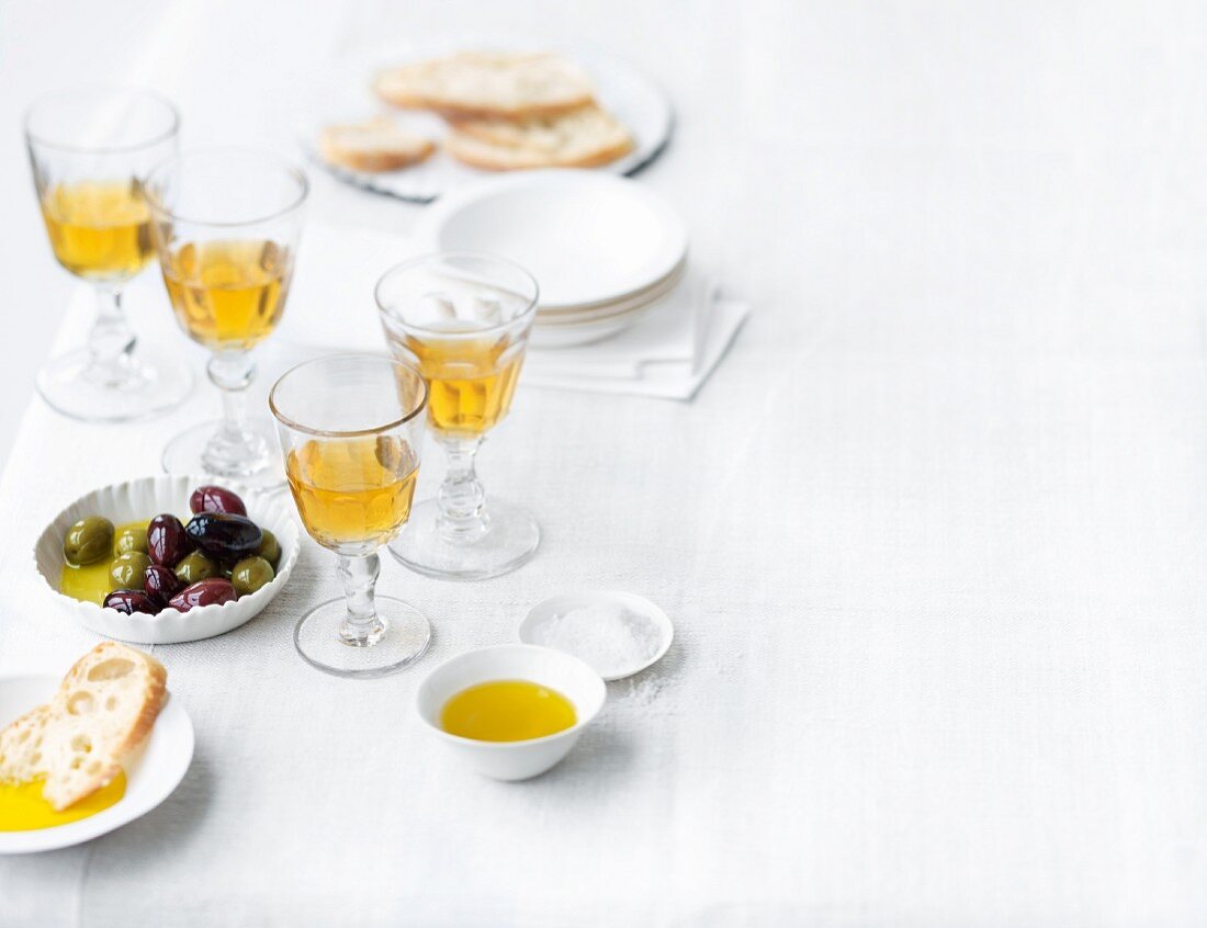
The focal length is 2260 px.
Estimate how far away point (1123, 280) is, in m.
1.235
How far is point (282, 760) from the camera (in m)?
0.907
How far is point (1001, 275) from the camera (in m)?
1.245
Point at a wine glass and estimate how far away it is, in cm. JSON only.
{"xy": [228, 289], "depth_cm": 102.6}
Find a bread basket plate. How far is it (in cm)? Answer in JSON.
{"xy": [446, 171], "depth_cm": 134.0}
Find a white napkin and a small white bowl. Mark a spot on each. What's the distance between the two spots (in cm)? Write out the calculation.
White napkin: pixel (595, 365), depth ≈ 114.7 cm
Small white bowl: pixel (147, 508), depth ≈ 101.3 cm
Difference across the image ≈ 21.2 cm
Depth difference = 114.7 - 101.3 = 13.4 cm
Total distance = sqrt(difference across the image^2 + depth difference^2) = sqrt(21.2^2 + 13.4^2) = 25.1 cm
